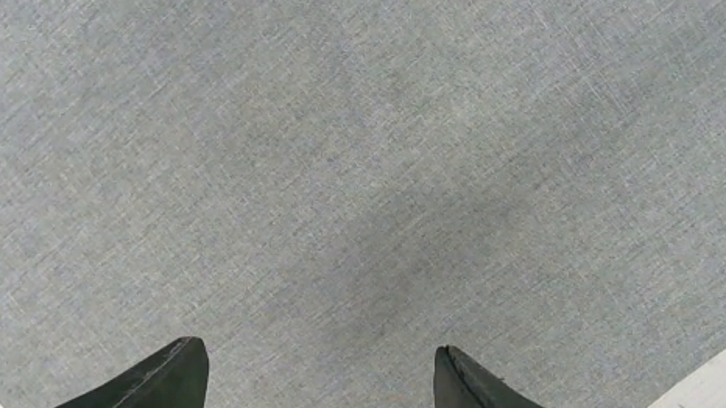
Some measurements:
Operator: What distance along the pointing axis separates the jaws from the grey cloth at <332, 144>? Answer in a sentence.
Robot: The gripper's remaining advance to be level with the grey cloth at <332, 144> is 142 mm.
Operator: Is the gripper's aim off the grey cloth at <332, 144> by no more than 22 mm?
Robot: No.
